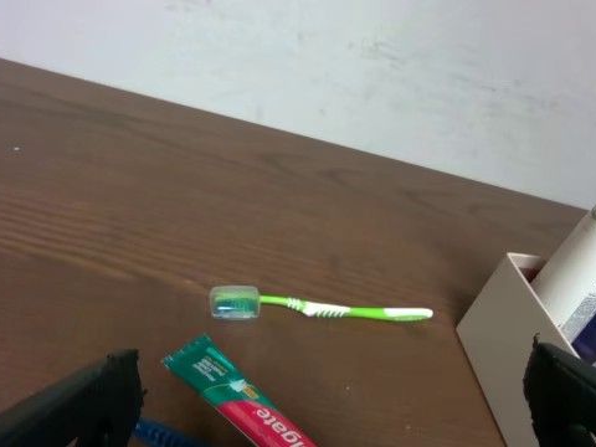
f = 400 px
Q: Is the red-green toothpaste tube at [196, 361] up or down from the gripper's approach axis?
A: down
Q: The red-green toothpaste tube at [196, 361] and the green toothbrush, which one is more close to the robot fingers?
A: red-green toothpaste tube
